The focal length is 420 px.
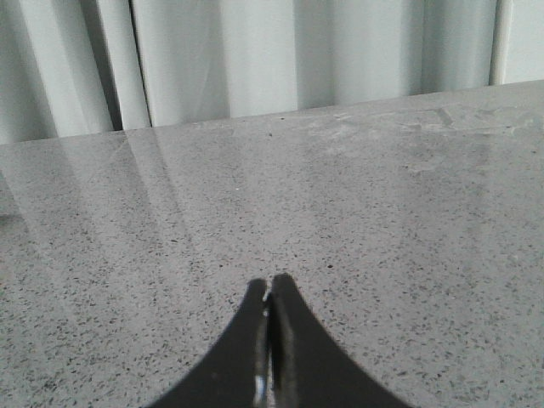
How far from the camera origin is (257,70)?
63.7 centimetres

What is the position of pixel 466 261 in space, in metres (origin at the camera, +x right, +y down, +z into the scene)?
(0.123, 0.042, 0.264)

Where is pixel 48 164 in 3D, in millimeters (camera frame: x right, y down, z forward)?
(-283, -38, 540)

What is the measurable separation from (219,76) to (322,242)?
420 mm

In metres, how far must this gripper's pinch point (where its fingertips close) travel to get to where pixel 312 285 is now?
0.146

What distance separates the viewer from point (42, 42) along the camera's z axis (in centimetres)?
60.1

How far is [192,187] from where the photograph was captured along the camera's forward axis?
42.0 cm

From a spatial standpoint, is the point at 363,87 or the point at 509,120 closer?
the point at 509,120

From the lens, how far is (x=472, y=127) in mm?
487

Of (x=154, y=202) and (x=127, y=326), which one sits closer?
(x=127, y=326)

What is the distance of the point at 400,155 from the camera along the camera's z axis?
0.436 m

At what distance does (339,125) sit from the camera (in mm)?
556

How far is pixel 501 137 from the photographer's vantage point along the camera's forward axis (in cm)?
45.1

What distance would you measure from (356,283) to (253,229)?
0.102 m

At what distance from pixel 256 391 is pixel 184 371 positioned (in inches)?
6.34

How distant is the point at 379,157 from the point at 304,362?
0.387 metres

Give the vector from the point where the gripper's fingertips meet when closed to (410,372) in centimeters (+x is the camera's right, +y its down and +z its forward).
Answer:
(6.2, 5.0, 7.7)

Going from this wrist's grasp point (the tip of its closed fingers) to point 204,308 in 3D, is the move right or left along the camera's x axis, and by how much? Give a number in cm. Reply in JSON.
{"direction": "left", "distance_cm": 4.2}

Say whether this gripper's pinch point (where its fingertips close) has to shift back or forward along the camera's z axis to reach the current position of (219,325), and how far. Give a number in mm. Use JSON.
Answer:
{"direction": "forward", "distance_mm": 119}

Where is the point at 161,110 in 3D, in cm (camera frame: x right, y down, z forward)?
(-16.5, -12.8, 64.5)

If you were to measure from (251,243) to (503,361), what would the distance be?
17.4cm

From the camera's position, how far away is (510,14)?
1.970 feet

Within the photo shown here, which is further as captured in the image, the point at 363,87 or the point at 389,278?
the point at 363,87

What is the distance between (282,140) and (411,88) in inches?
10.39

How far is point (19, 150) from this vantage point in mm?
615

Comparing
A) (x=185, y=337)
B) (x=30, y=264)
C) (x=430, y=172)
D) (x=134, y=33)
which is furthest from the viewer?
(x=134, y=33)

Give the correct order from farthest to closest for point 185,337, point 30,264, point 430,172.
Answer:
1. point 430,172
2. point 30,264
3. point 185,337
